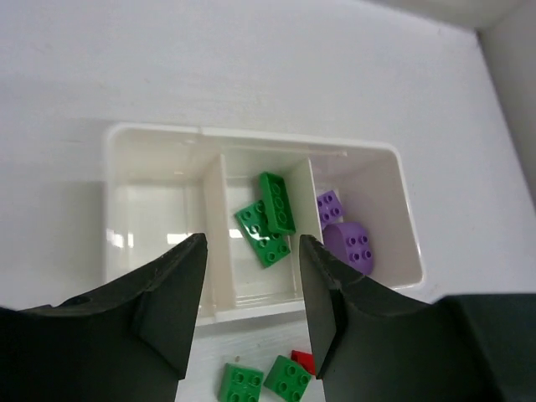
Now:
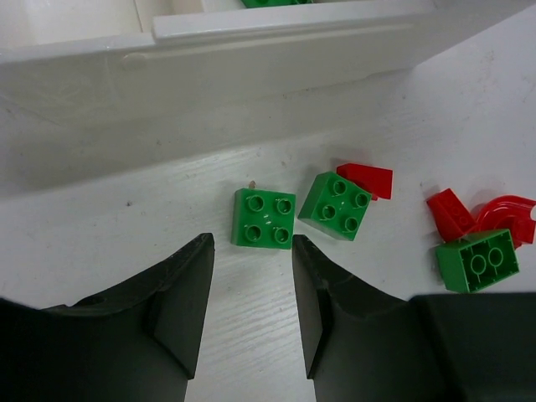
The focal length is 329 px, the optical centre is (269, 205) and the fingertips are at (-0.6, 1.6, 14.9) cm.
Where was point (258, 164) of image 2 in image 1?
[242, 344]
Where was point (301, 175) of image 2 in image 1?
[269, 354]
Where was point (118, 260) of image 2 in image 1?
out of view
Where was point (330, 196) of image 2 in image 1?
[285, 376]
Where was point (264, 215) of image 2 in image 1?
[243, 386]
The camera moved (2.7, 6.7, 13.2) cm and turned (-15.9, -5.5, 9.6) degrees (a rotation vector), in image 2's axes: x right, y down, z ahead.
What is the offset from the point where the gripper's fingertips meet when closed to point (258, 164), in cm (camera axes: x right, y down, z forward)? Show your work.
Same point in image 1: (242, 344)
Lens distortion: small
Corrected for the turn = (242, 344) rotated by (15.9, 5.5, -9.6) degrees = (289, 245)
Shift in y = 245 - 164 = 81 px
Pixels from centre = 245 - 205 = 40 px
Depth = (focal length * move down - pixels from centre * move ahead) / shift = (329 * 6.7 - 40 * 13.2) / 81 = (2204.3 - 528) / 81 = 1676.3 / 81 = 20.7 cm
Right of the camera = (x - centre x) * depth / focal length = (258 - 269) * 20.7 / 329 = -0.7 cm
Down from the camera = (y - centre y) * depth / focal length = (164 - 205) * 20.7 / 329 = -2.6 cm
Offset = (right, down, depth) - fingertips = (-0.7, -2.6, 20.7) - (-0.6, 1.6, 14.9) = (-0.1, -4.2, 5.8) cm
Between the fingers? no
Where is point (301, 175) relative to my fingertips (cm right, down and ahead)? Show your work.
Same point in image 1: (269, 354)
Lens distortion: small
Corrected for the turn = (269, 354) rotated by (15.9, 5.5, -9.6) degrees = (315, 251)
Shift in y = 251 - 175 = 76 px
Pixels from centre = 251 - 205 = 46 px
Depth = (focal length * move down - pixels from centre * move ahead) / shift = (329 * 6.7 - 46 * 13.2) / 76 = (2204.3 - 607.2) / 76 = 1597.1 / 76 = 21.0 cm
Right of the camera = (x - centre x) * depth / focal length = (301 - 269) * 21.0 / 329 = 2.0 cm
Down from the camera = (y - centre y) * depth / focal length = (175 - 205) * 21.0 / 329 = -1.9 cm
Offset = (right, down, depth) - fingertips = (2.0, -1.9, 21.0) - (-0.6, 1.6, 14.9) = (2.6, -3.5, 6.1) cm
Between the fingers? no
